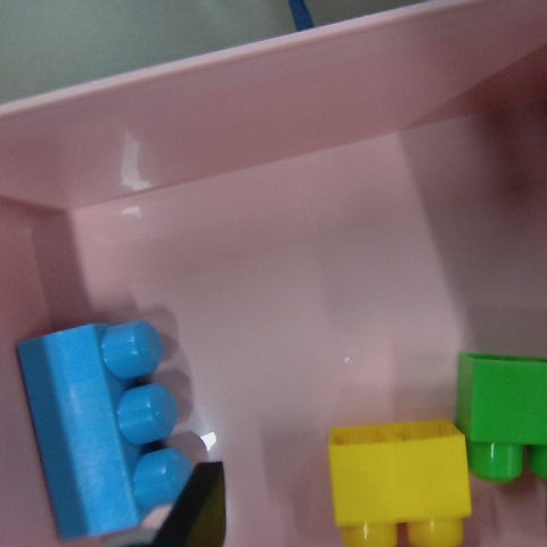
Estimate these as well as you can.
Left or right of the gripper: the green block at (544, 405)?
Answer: I'm going with right.
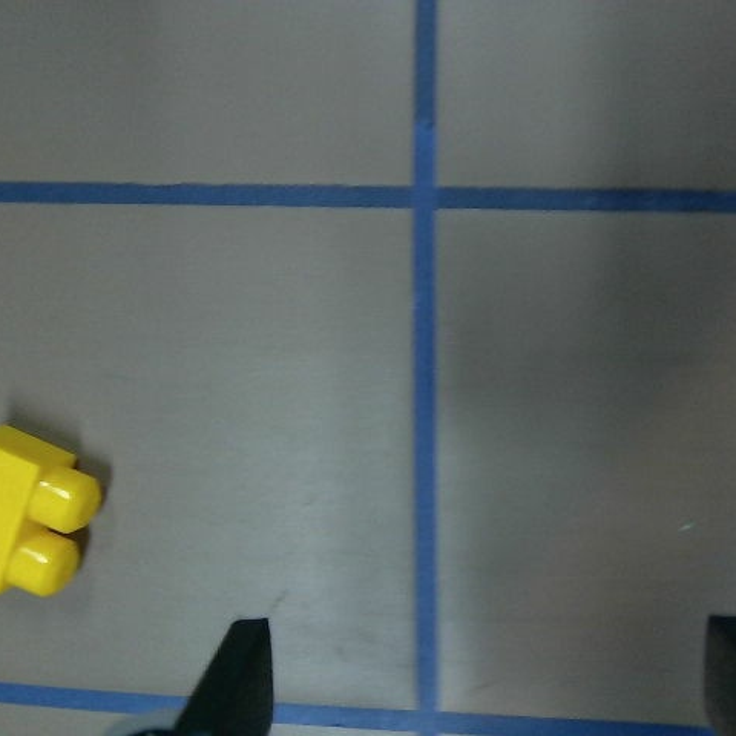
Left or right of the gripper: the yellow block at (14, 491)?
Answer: I'm going with left.
